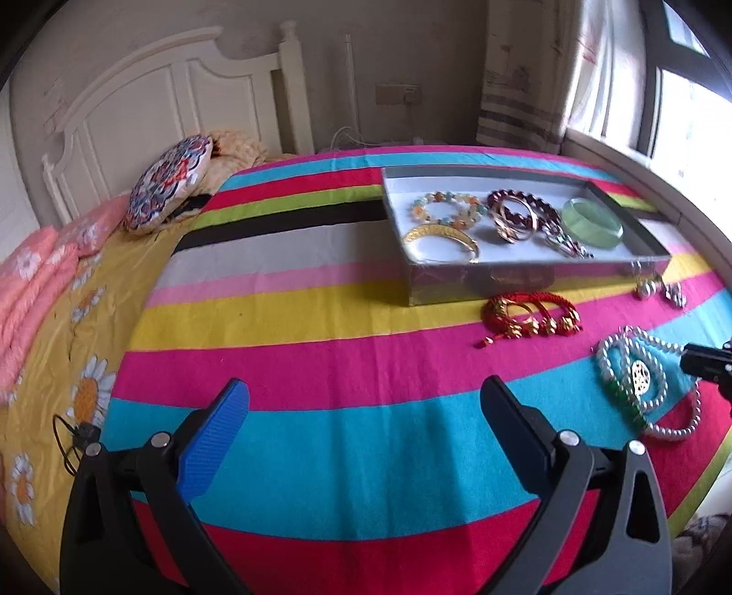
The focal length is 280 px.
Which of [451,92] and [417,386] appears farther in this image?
[451,92]

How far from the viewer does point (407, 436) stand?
0.396 ft

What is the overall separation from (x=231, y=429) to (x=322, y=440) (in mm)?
46

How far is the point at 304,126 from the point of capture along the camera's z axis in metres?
0.891

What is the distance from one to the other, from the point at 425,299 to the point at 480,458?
0.100 m

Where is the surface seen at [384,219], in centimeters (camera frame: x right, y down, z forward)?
(1.8, -7.7, 25.8)

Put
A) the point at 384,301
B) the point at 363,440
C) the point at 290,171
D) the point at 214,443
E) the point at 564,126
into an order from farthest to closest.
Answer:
the point at 564,126 > the point at 290,171 > the point at 384,301 > the point at 363,440 > the point at 214,443

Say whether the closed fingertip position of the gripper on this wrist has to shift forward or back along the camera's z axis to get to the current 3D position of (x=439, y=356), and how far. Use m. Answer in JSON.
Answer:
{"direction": "forward", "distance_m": 0.020}

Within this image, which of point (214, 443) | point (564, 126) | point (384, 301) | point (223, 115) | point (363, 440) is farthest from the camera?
point (223, 115)

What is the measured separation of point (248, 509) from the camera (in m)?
0.096

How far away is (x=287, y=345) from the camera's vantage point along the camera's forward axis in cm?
16.3

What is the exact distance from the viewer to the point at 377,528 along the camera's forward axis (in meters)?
0.090

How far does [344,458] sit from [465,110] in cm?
124.6

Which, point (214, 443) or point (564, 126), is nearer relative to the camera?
point (214, 443)

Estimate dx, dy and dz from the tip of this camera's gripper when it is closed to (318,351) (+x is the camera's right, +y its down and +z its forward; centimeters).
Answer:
(-2.6, -0.6, 2.8)

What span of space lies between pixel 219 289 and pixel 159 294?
72mm

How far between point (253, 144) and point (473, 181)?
35.67 inches

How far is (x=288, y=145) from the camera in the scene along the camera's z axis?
947 mm

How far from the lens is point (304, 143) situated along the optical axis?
3.083ft

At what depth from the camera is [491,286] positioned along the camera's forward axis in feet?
0.546

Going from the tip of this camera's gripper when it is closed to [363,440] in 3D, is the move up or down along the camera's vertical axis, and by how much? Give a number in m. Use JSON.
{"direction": "down", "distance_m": 0.030}

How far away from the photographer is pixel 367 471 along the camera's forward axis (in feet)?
0.361

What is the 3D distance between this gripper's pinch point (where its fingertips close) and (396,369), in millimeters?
24

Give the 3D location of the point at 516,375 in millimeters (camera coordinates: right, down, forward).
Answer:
(83, 41, 136)

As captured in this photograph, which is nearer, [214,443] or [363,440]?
[214,443]

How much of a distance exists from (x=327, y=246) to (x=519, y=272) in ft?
0.494

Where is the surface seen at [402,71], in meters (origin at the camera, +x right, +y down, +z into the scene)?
(0.139, -0.864, 0.797)
